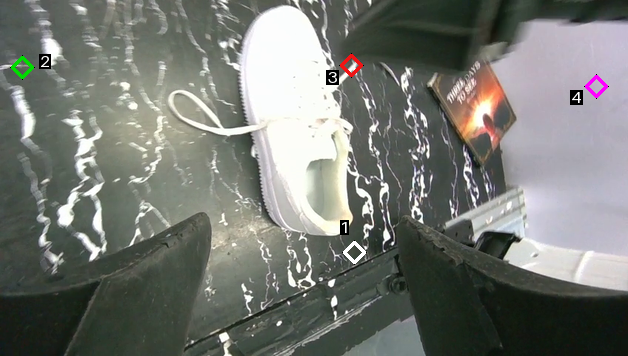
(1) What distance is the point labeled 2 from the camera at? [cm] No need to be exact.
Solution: about 30cm
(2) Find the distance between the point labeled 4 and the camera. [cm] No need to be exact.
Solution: about 55cm
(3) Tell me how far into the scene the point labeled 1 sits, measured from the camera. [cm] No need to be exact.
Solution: about 49cm
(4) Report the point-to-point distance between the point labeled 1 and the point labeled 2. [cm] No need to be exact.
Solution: about 45cm
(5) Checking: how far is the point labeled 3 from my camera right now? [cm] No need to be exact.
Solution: about 49cm
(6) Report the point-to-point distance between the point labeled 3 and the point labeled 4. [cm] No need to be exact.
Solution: about 44cm
